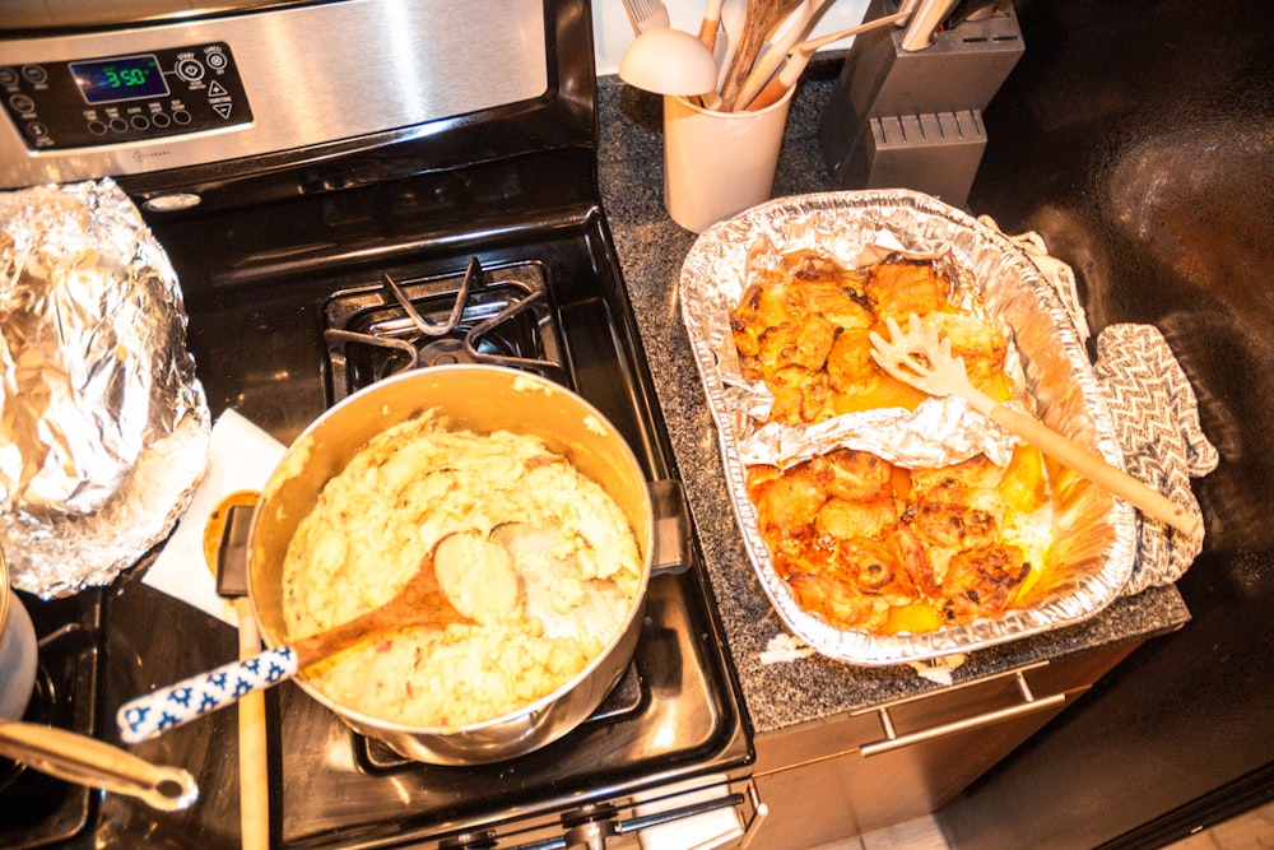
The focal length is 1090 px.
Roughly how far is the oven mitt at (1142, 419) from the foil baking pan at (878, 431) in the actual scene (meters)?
0.205m.
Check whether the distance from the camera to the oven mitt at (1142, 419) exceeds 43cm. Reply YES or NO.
YES.
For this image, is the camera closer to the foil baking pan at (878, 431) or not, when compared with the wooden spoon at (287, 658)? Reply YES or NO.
NO.
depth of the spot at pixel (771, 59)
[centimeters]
84.7cm.
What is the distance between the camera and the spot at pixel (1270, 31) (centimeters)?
75.0cm.
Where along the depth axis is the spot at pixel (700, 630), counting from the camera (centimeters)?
81.4cm.
